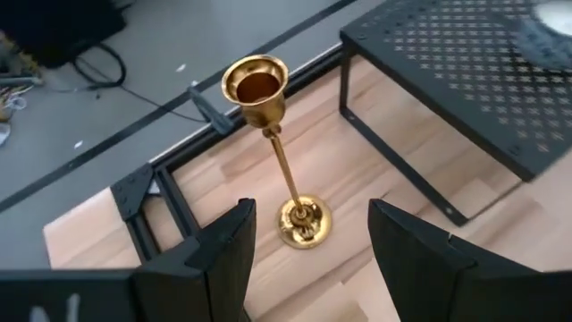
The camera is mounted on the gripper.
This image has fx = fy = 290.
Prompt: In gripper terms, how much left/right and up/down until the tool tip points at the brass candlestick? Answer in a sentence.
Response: I'd say 0.027m to the left and 0.046m up.

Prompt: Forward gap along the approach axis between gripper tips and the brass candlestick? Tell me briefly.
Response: About 0.057m along the axis.

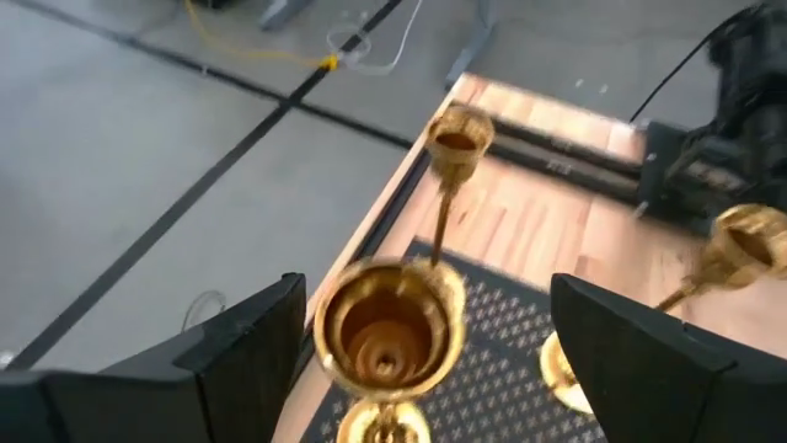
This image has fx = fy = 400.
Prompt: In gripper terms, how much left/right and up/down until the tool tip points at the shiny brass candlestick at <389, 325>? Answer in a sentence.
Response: I'd say 0.014m to the left and 0.065m down.

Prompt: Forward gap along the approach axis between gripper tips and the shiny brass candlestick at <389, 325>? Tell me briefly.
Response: About 0.082m along the axis.

